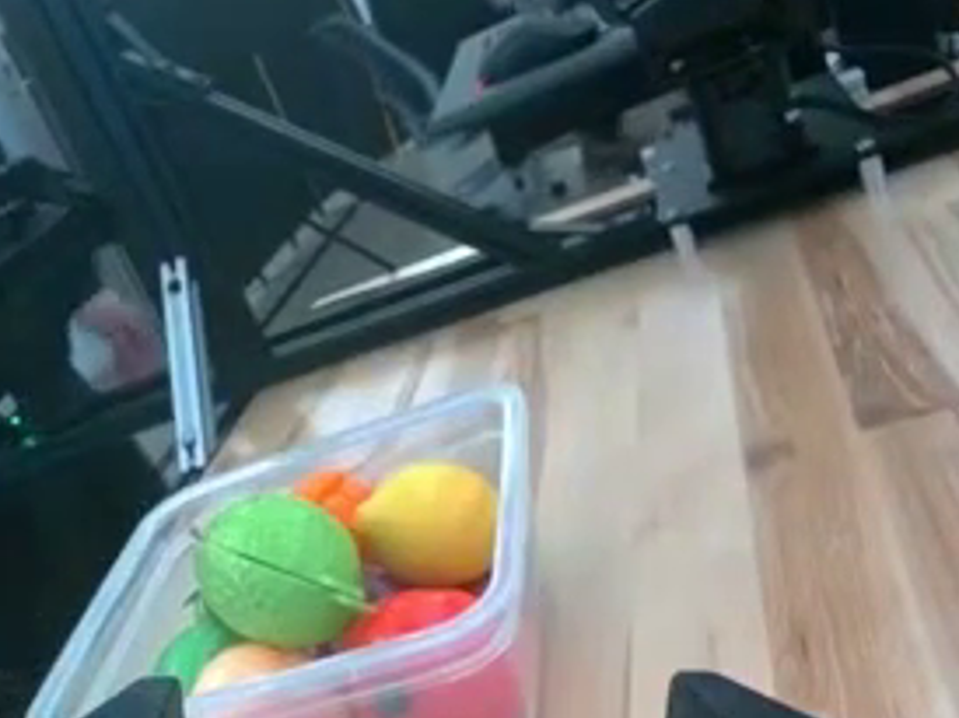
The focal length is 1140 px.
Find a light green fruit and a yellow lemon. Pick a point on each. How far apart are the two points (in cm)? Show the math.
Light green fruit: pixel (281, 565), depth ≈ 36.1 cm
Yellow lemon: pixel (428, 513), depth ≈ 38.2 cm
Gap across the image ≈ 5.1 cm
Depth gap = 38.2 − 36.1 = 2.1 cm
Distance = √(gap across the image² + depth gap²) = √(5.1² + 2.1²) = 5.5 cm
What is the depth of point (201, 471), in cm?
73.1
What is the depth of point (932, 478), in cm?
38.9
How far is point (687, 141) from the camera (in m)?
0.76
